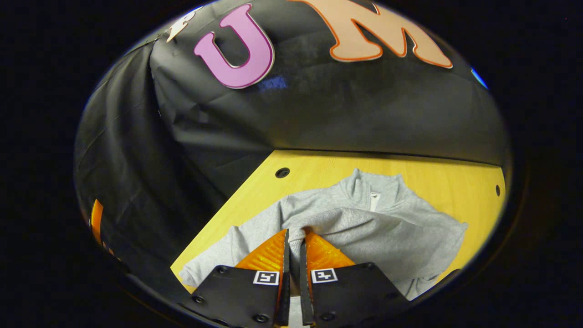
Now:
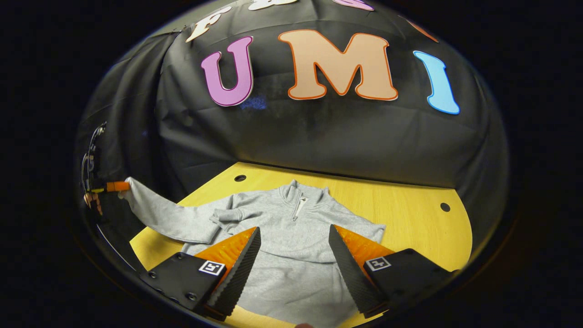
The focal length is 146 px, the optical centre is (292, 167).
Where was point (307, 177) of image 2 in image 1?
[367, 161]
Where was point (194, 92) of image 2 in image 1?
[198, 83]
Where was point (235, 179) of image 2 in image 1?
[276, 175]
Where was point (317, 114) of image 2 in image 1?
[374, 79]
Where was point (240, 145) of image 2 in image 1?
[272, 131]
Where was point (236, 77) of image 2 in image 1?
[245, 50]
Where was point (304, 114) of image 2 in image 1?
[357, 80]
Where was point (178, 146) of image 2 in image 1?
[199, 147]
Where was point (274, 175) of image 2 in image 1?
[327, 164]
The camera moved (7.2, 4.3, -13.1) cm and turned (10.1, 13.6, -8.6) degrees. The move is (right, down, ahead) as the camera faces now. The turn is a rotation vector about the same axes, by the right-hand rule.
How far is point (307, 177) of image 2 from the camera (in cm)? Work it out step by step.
Same point in image 1: (367, 161)
Lens distortion: too large to triangulate
Depth ≈ 58.2 cm
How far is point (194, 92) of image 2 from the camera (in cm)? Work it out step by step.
Same point in image 1: (198, 83)
Lens distortion: too large to triangulate
Depth ≈ 47.1 cm
